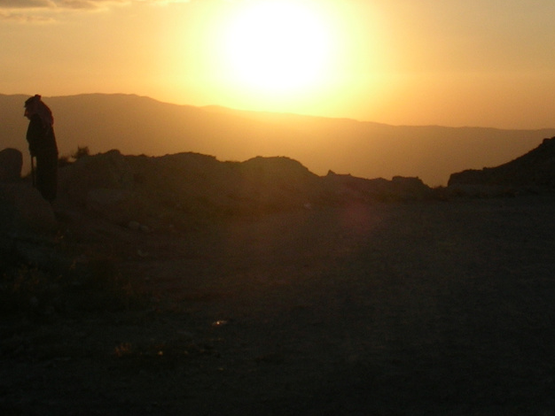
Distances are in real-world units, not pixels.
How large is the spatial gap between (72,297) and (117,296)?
1.83ft

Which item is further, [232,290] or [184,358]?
[232,290]

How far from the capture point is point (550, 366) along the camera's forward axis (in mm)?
6768

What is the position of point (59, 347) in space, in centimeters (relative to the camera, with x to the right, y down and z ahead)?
(-211, 134, 791)

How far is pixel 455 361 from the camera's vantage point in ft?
23.4

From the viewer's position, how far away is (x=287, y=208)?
20.2m

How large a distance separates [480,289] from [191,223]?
8.55 m

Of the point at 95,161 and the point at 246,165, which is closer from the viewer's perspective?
the point at 95,161

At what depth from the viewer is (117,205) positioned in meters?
17.0

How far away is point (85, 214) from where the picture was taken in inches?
660

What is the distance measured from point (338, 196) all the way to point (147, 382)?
14.9m

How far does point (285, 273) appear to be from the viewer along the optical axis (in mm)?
12029

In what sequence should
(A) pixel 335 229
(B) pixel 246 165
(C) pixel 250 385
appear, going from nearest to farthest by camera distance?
(C) pixel 250 385 < (A) pixel 335 229 < (B) pixel 246 165

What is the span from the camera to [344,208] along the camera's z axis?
20434mm

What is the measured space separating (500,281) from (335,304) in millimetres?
2541

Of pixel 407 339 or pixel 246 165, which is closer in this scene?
pixel 407 339

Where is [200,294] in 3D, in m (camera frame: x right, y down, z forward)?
(-1.03, 1.16, 10.75)

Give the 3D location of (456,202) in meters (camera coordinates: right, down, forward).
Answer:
(5.40, -0.15, 22.82)

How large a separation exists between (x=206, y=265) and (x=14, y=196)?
4004 millimetres

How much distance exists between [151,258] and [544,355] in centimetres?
828

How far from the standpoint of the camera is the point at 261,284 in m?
11.3

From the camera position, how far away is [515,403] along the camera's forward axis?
597 cm

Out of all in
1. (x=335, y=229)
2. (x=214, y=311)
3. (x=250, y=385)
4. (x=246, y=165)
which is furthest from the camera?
(x=246, y=165)
